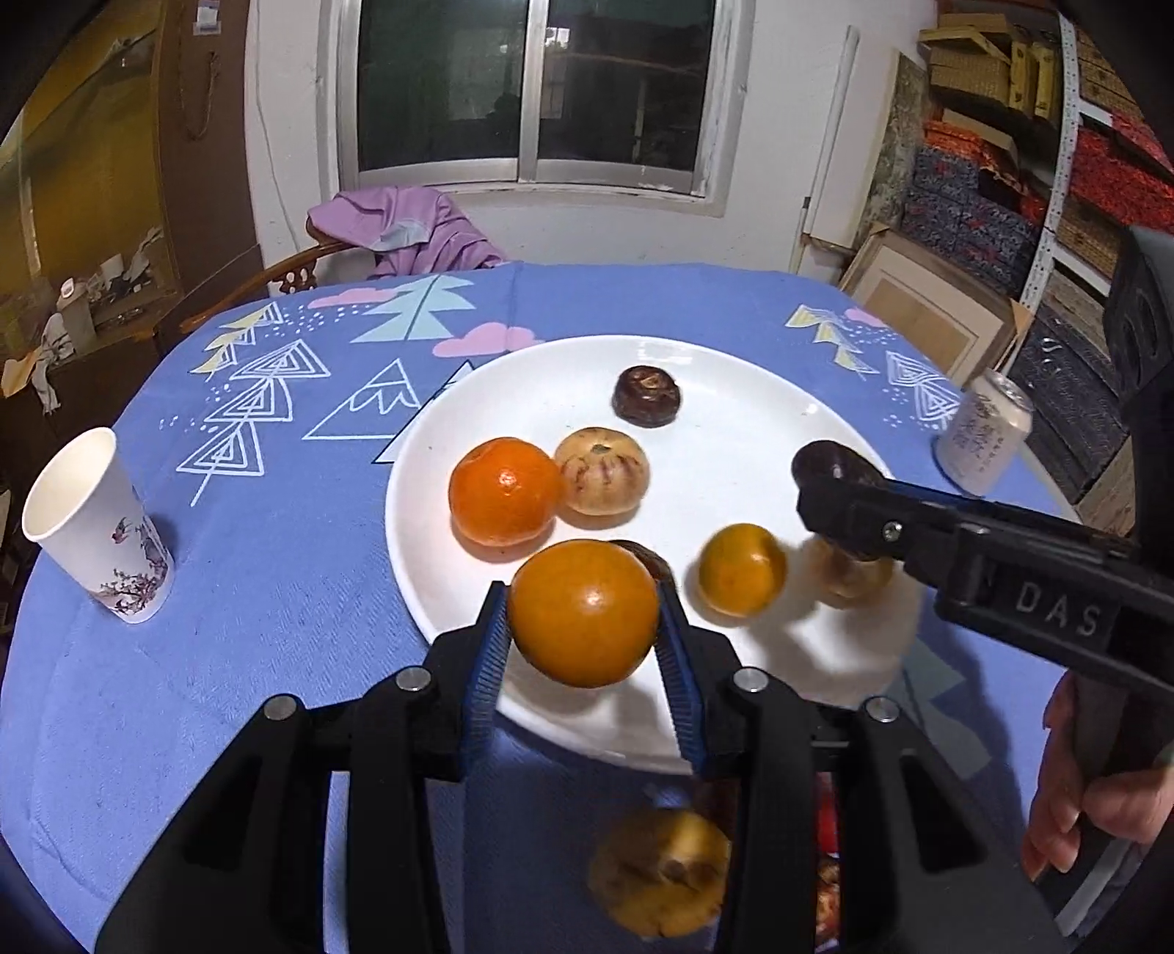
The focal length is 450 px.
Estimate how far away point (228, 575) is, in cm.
17.4
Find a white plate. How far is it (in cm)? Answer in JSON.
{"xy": [734, 375], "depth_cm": 27.8}
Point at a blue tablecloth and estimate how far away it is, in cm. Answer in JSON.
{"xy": [221, 698], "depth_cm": 13.1}
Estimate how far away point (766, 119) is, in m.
0.914
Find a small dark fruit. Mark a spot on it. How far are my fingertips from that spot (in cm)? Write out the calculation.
Where the fingertips would meet: pixel (578, 601), depth ≈ 13.1 cm
Small dark fruit: pixel (646, 397), depth ≈ 25.5 cm
Forward = object depth − fingertip depth = 25.5 − 13.1 = 12.4 cm
Right of the fingertips ≈ 3.9 cm
Down from the fingertips ≈ -8.4 cm
Distance = √(forward² + right² + down²) = √(12.4² + 3.9² + (-8.4)²) = 15.5 cm
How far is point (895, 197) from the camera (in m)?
1.028
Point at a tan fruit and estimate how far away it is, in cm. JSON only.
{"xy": [602, 470], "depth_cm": 18.8}
